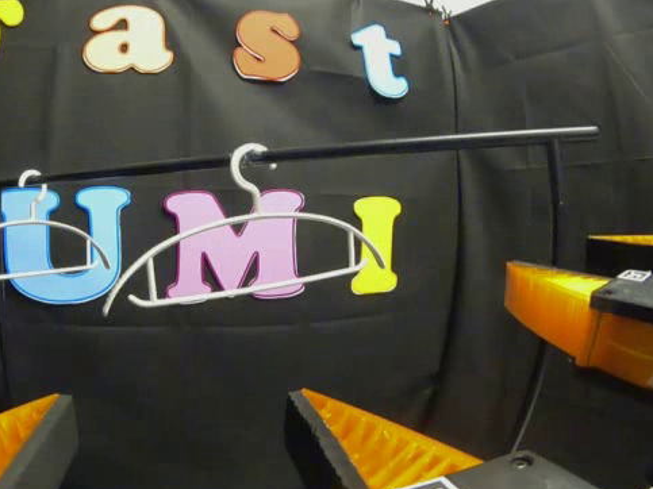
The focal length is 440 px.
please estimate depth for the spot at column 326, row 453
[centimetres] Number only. 11.9
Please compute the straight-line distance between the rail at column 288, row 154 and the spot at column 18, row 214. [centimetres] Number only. 68.7
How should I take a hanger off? Grip it near the hook and lift it up until the hook clears the bar.
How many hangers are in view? There are two hangers in view.
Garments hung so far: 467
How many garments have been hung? 467 garments
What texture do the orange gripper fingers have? Ribbed
